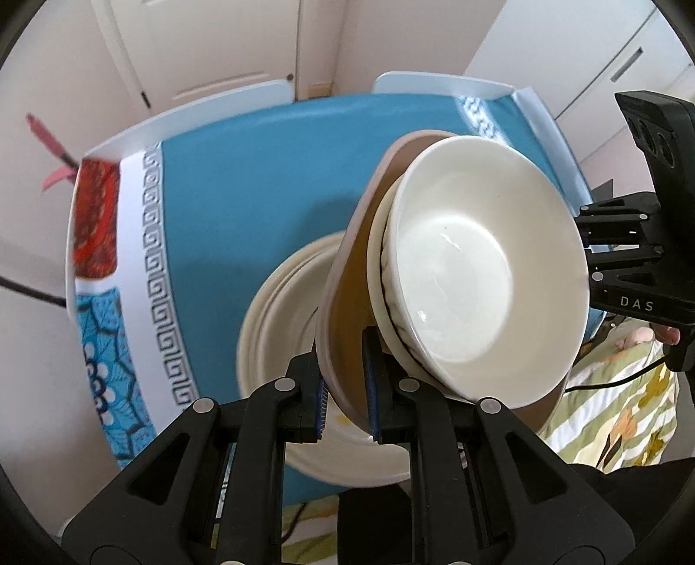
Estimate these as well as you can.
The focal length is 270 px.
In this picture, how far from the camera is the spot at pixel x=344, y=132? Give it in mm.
approx. 255 millimetres

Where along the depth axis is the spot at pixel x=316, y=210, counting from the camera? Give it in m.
approx. 0.232 metres

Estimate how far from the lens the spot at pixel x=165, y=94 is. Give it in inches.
approx. 29.0 inches

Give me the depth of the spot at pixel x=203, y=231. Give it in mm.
approx. 208 millimetres

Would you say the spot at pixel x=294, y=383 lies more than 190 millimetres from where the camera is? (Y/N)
N

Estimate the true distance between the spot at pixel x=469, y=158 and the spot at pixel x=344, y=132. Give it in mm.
approx. 182 millimetres

